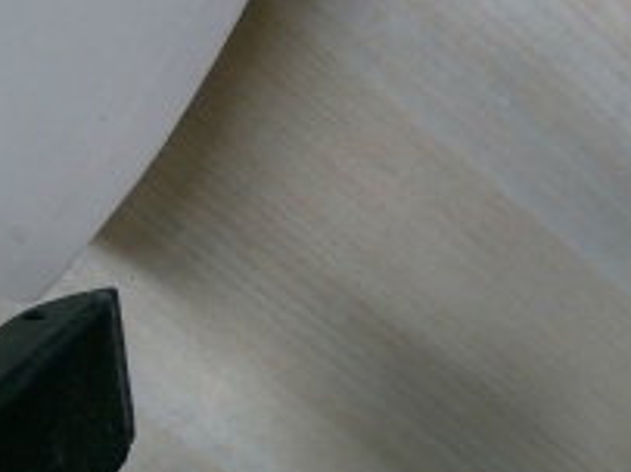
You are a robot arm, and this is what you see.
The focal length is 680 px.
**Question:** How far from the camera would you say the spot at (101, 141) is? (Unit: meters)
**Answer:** 0.150 meters.

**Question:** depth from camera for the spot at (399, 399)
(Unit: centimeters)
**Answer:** 14.7 centimeters.

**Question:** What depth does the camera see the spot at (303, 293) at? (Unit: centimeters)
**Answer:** 14.8 centimeters.

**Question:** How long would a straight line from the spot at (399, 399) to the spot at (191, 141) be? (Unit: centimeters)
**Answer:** 7.2 centimeters.

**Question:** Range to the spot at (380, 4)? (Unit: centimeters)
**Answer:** 14.8 centimeters.

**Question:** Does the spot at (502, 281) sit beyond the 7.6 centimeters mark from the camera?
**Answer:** Yes.

